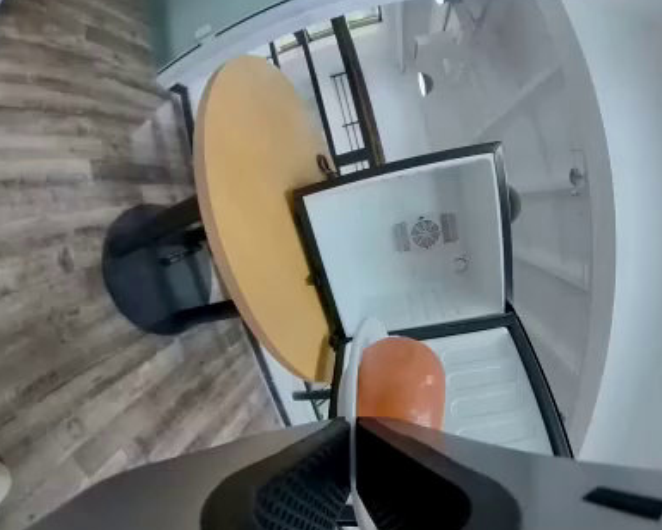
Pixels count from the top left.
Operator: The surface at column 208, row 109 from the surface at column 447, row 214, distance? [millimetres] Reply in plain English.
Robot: It's about 637 millimetres.
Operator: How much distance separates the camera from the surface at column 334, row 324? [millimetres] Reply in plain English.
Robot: I'd say 689 millimetres.
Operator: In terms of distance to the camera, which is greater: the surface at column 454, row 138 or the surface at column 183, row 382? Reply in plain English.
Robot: That would be the surface at column 454, row 138.
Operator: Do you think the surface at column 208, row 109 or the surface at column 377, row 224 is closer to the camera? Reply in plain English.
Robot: The surface at column 208, row 109, by the look of it.
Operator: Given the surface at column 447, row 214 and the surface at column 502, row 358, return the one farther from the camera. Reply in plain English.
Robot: The surface at column 447, row 214 is the farther one.
